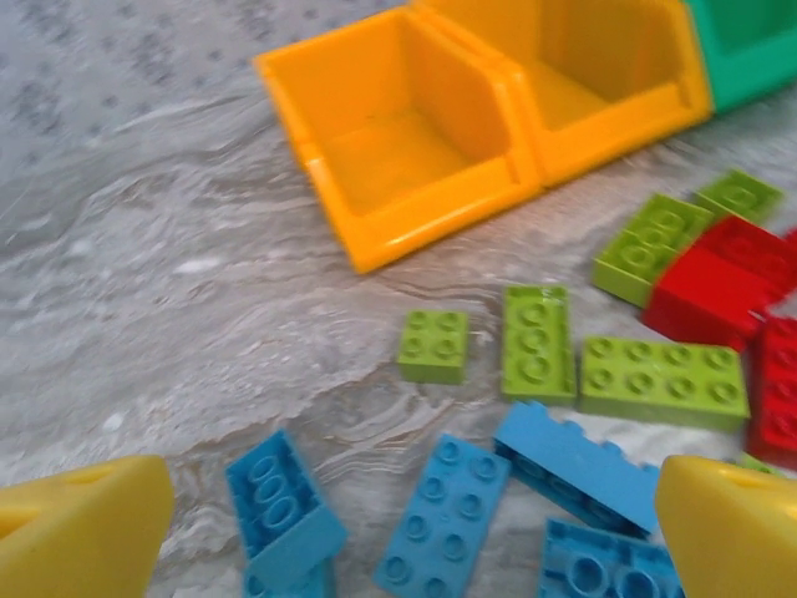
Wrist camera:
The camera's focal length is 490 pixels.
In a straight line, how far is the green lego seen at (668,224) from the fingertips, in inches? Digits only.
9.3

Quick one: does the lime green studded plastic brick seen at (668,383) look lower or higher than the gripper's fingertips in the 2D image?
higher

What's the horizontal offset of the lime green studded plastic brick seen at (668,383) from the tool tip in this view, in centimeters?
right 11.0

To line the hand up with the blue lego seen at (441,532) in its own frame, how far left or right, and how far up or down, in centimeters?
right 1.2; down 8.8

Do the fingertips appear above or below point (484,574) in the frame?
above

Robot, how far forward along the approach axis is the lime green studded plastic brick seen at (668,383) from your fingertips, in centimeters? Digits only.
10.5

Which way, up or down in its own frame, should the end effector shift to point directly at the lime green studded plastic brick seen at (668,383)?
down

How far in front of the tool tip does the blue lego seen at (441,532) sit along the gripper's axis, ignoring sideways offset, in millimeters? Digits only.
61

